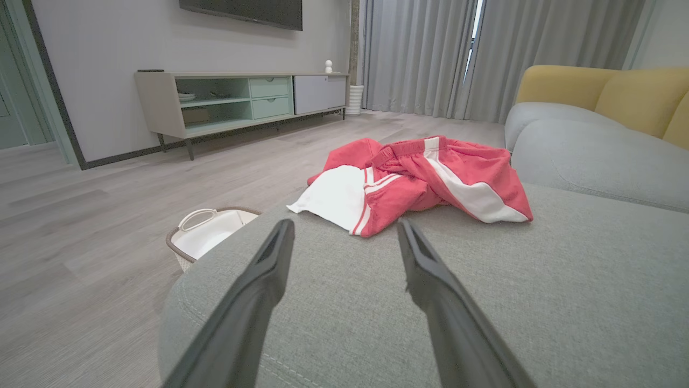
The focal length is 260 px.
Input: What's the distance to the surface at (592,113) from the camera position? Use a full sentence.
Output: Looking through the camera, the surface at (592,113) is about 5.6 ft away.
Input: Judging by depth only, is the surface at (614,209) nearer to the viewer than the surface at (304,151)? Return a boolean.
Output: True
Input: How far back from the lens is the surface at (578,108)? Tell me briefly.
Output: The depth of the surface at (578,108) is 6.2 ft.
